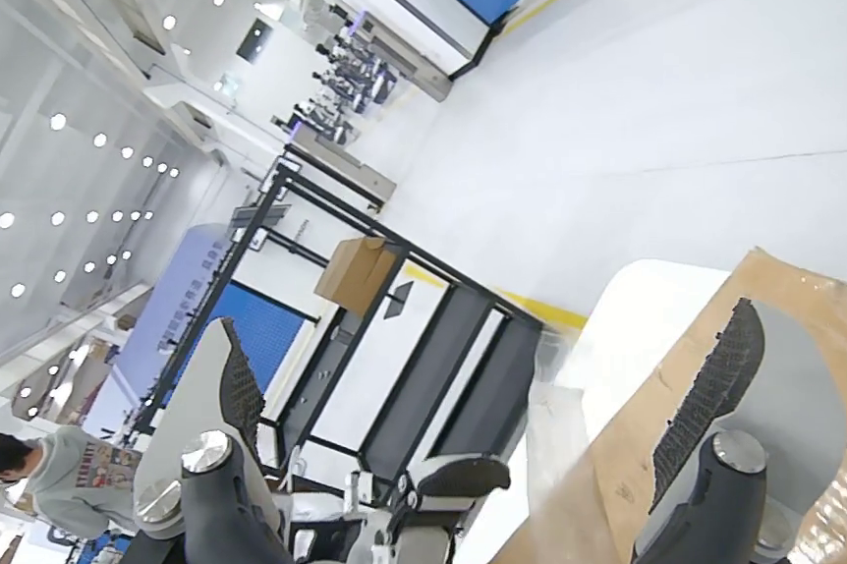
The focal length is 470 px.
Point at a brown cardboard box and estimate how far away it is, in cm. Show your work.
Position in the image: (358, 273)
Edge pixels: (341, 305), (376, 238)
Span in pixels = √((376 - 341)² + (305 - 238)²) = 76 px
Actual span ≈ 21.2 cm
Depth = focal length · actual span / span in pixels = 470 · 21.2 / 76 = 131.1 cm
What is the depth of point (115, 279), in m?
5.008
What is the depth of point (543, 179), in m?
2.262
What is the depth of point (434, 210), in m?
3.291
